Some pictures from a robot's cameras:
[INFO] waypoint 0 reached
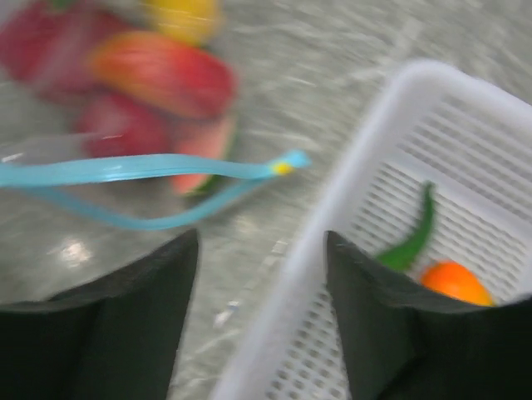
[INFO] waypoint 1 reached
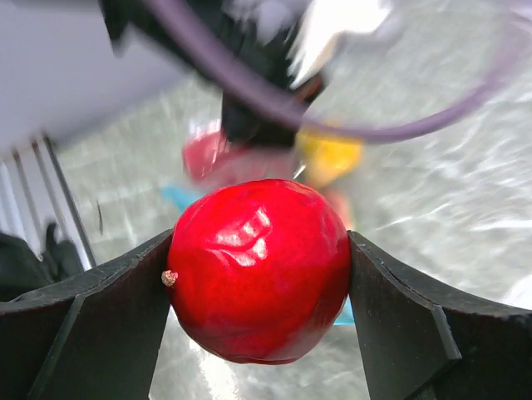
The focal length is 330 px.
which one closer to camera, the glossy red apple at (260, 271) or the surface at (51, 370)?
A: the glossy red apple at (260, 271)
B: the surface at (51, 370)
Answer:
B
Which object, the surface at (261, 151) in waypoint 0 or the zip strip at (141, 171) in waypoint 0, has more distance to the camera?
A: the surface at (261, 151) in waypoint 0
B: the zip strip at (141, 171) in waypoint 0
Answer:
A
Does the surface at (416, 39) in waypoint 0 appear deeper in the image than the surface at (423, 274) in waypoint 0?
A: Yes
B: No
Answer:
A
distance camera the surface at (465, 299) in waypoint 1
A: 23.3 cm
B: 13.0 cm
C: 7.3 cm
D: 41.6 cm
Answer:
C
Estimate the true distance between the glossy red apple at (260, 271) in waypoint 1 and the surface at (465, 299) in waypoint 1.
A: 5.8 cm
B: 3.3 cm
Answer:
A
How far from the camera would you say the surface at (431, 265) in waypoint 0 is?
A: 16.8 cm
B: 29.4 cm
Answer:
B
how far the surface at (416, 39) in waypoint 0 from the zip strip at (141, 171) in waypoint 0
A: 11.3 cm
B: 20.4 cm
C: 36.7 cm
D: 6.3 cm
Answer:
C
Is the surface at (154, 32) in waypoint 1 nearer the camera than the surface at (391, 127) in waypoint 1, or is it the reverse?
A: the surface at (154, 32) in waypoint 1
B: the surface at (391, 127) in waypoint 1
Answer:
A
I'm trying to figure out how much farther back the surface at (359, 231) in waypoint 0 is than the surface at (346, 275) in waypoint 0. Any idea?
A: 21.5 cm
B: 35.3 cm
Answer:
A
